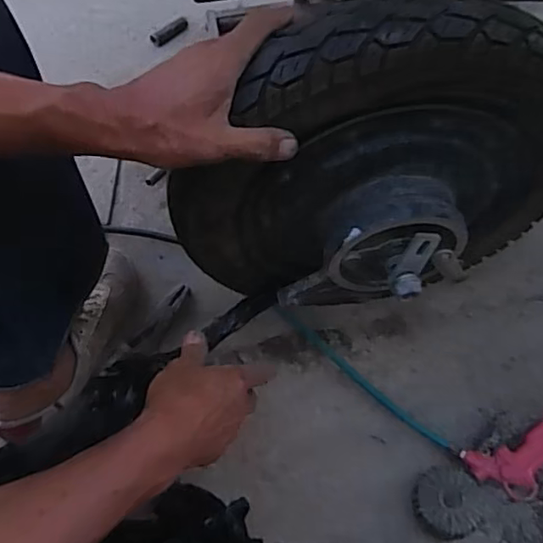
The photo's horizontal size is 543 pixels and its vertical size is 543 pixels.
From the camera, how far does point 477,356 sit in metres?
0.75

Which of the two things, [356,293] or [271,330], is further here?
[271,330]

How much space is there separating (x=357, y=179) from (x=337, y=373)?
32.8cm

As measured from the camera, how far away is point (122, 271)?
2.656ft

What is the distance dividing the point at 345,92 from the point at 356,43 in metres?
0.03

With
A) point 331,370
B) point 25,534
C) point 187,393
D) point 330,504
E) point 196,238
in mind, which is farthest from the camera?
point 331,370

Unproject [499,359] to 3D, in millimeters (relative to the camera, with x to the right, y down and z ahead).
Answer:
(291, 112, 745)

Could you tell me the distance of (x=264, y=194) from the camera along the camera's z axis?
507 millimetres

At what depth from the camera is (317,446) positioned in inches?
27.77

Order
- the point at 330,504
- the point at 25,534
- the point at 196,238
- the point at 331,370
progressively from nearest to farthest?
the point at 25,534, the point at 196,238, the point at 330,504, the point at 331,370

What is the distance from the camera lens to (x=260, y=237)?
1.835ft

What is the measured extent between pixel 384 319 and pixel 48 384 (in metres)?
0.42

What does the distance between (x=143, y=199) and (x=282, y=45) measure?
1.816 ft

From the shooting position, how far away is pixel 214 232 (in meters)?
0.54

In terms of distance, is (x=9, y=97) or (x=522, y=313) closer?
(x=9, y=97)

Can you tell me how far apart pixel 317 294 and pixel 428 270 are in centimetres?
10.7

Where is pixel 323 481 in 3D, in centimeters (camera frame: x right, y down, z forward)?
(6.1, 24.2, 68.2)

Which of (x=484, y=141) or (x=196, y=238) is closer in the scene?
(x=484, y=141)

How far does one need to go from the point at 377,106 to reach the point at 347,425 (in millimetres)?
421

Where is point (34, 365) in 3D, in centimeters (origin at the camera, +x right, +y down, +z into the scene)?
(-24.5, 9.7, 61.9)

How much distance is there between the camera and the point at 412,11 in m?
0.39

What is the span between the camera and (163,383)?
1.569ft

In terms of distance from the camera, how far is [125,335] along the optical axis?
76.2 centimetres
